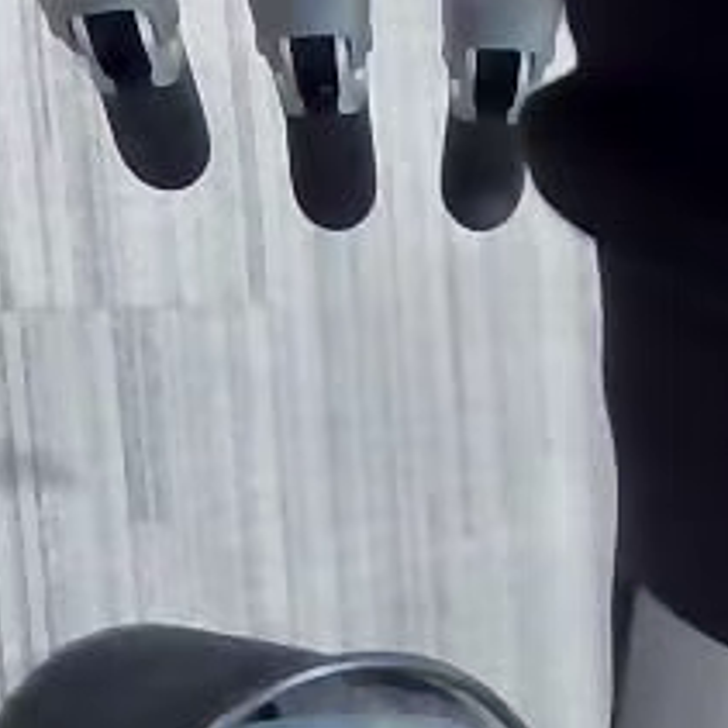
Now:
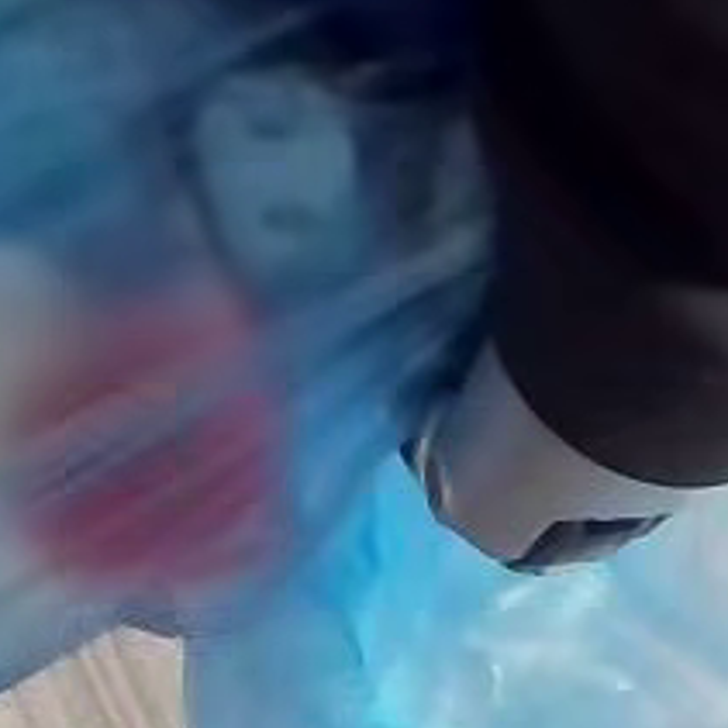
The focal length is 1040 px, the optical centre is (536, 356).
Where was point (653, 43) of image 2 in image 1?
on the gripper
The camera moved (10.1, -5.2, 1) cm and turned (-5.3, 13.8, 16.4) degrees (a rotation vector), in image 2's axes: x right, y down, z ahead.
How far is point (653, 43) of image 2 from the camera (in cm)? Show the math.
In image 1: it moves with the camera, so can't triangulate
Estimated depth ≈ 6.0 cm
